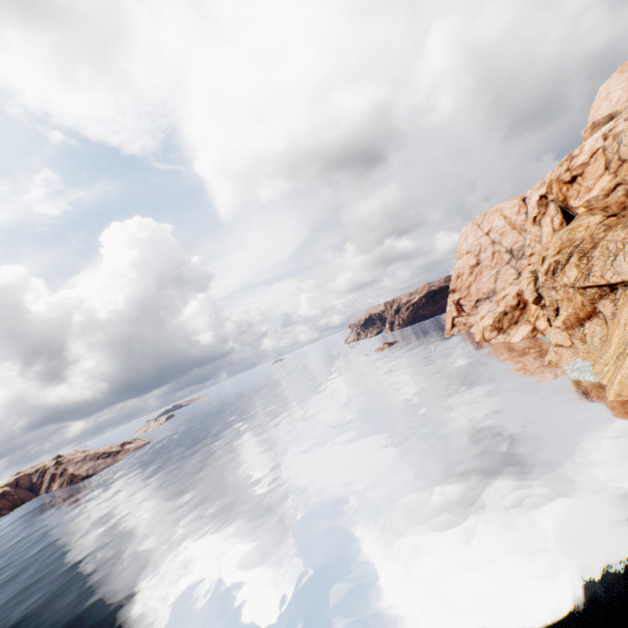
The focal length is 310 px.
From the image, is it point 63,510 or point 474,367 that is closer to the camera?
point 474,367

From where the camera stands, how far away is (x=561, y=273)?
126ft

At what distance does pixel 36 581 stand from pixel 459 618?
175 ft

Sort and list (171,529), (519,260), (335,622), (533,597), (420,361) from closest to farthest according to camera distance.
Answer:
(533,597)
(335,622)
(171,529)
(420,361)
(519,260)

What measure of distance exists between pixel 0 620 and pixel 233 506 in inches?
1049

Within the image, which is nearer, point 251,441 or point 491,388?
point 491,388

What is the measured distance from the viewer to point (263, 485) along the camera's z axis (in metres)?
40.0

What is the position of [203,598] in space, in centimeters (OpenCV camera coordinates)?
(-848, 2181, 2411)

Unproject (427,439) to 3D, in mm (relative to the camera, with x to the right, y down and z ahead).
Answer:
(12227, 13497, 33875)

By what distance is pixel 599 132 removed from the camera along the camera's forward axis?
1901 inches

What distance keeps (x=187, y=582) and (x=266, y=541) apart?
718 cm

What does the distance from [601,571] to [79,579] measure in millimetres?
48906

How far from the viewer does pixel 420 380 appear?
5616 cm

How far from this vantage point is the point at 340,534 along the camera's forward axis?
24625 millimetres

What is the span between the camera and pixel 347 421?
50719mm

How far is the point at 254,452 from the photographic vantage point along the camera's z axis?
55312mm

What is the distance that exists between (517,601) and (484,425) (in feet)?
61.4

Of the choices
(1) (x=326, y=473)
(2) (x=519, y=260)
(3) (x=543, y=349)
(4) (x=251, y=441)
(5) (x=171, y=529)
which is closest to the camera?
(1) (x=326, y=473)

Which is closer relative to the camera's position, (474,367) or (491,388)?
(491,388)

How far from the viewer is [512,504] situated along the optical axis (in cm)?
2044

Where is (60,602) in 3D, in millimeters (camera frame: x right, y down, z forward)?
(-26254, 29910, 32500)

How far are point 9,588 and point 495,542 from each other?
6101cm

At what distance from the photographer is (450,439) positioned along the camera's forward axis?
31812 millimetres
